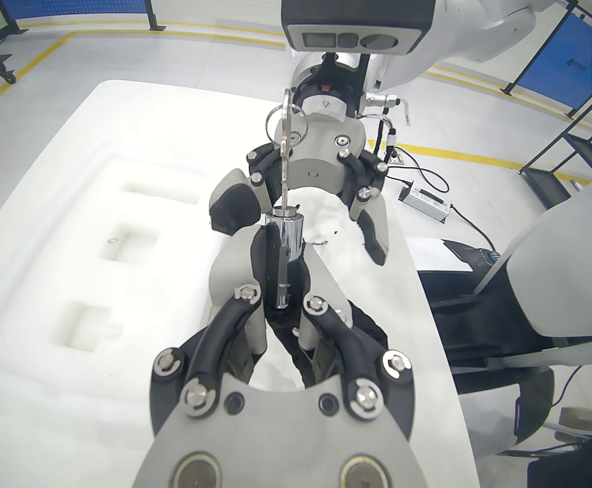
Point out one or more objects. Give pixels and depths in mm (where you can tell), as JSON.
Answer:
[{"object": "chrome lock", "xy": [286, 231], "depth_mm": 101}, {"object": "ring", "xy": [273, 121]}, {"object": "silver key", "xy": [284, 156]}]

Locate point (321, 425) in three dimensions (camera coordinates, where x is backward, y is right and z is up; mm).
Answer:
(-53, 9, -44)

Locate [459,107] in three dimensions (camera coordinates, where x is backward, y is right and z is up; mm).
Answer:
(-2178, 1837, 1480)

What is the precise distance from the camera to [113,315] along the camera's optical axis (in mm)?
199

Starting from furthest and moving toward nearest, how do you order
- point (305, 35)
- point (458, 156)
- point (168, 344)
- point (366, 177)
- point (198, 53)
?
point (198, 53) → point (458, 156) → point (168, 344) → point (366, 177) → point (305, 35)

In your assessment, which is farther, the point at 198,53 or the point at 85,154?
the point at 198,53

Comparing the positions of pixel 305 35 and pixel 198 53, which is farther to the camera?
pixel 198 53

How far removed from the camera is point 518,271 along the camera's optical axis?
0.355m

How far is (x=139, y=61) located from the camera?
1.706 m

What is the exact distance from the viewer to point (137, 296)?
0.211 metres

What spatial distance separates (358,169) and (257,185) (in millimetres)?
74

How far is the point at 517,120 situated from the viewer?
92.18 inches

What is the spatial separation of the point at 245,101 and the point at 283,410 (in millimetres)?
582

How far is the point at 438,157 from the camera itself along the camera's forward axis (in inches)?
63.65

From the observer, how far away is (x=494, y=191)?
60.02 inches

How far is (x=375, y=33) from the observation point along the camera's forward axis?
0.320ft

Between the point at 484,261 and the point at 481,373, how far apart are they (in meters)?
0.329

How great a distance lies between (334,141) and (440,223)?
4.554 feet
